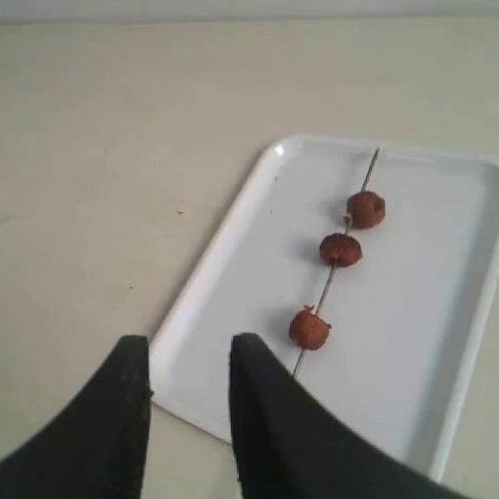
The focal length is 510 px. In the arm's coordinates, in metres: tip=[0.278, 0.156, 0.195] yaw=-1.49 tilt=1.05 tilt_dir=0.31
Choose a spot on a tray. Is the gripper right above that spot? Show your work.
Tray: at (406, 311)
Going straight down, the gripper lands: below the picture
Gap right in the picture ≈ 0.072 m
Gap up in the picture ≈ 0.115 m
Picture right, in the arm's axes = (cos(yaw), sin(yaw)) = (cos(-1.49), sin(-1.49)) = (0.081, -0.997)
Picture up, in the arm's axes = (-sin(yaw), cos(yaw)) = (0.997, 0.081)
Move = gap right × picture right + gap up × picture up = 0.072 × (0.081, -0.997) + 0.115 × (0.997, 0.081) = (0.120, -0.062) m
New position = tip + move = (0.278, 0.156) + (0.120, -0.062) = (0.398, 0.094) m
Distance to move = √(0.120² + (-0.062)²) = 0.135 m
Lined up (within 0.02 m)? 0.135 ≥ 0.02, so no
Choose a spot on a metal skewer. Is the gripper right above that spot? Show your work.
Metal skewer: at (365, 184)
Going straight down, the gripper lands: below the picture
Gap right in the picture ≈ 0.069 m
Gap up in the picture ≈ 0.226 m
Picture right, in the arm's axes = (cos(yaw), sin(yaw)) = (cos(-1.49), sin(-1.49)) = (0.081, -0.997)
Picture up, in the arm's axes = (-sin(yaw), cos(yaw)) = (0.997, 0.081)
Move = gap right × picture right + gap up × picture up = 0.069 × (0.081, -0.997) + 0.226 × (0.997, 0.081) = (0.231, -0.050) m
New position = tip + move = (0.278, 0.156) + (0.231, -0.050) = (0.509, 0.106) m
Distance to move = √(0.231² + (-0.050)²) = 0.236 m
Lined up (within 0.02 m)? 0.236 ≥ 0.02, so no
